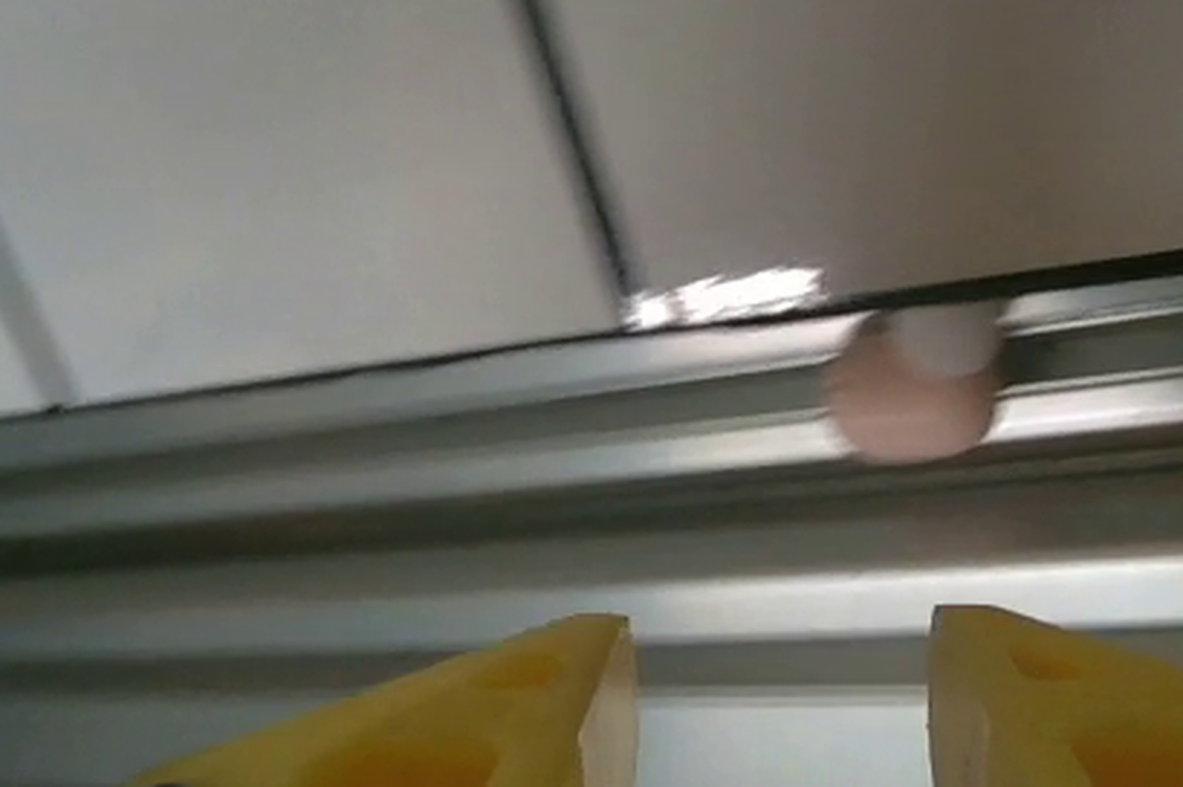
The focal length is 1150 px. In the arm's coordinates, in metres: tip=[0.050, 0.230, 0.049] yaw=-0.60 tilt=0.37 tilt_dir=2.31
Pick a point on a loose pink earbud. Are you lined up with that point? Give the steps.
Loose pink earbud: pixel (918, 386)
Going straight down, the gripper lands at: (908, 421)
Offset right in the picture: about 0.001 m
Offset up in the picture: about 0.004 m
Picture right, in the arm's axes = (cos(yaw), sin(yaw)) = (cos(-0.60), sin(-0.60)) = (0.825, -0.565)
Picture up, in the arm's axes = (-sin(yaw), cos(yaw)) = (0.565, 0.825)
Move = offset right * picture right + offset up * picture up = 0.001 * (0.825, -0.565) + 0.004 * (0.565, 0.825) = (0.003, 0.003) m
Target = tip + move = (0.050, 0.230) + (0.003, 0.003) = (0.053, 0.233) m
Length of the move = sqrt(0.003^2 + 0.003^2) = 0.004 m
Lined up (within 0.02 m)? 0.004 < 0.02, so yes
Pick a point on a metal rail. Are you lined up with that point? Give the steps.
Metal rail: pixel (270, 499)
Going straight down, the gripper lands at: (908, 421)
Offset right in the picture: about -0.105 m
Offset up in the picture: about -0.038 m
Picture right, in the arm's axes = (cos(yaw), sin(yaw)) = (cos(-0.60), sin(-0.60)) = (0.825, -0.565)
Picture up, in the arm's axes = (-sin(yaw), cos(yaw)) = (0.565, 0.825)
Move = offset right * picture right + offset up * picture up = -0.105 * (0.825, -0.565) + (-0.038) * (0.565, 0.825) = (-0.108, 0.028) m
Target = tip + move = (0.050, 0.230) + (-0.108, 0.028) = (-0.058, 0.258) m
Length of the move = sqrt((-0.108)^2 + 0.028^2) = 0.112 m
Lined up (within 0.02 m)? 0.112 >= 0.02, so no
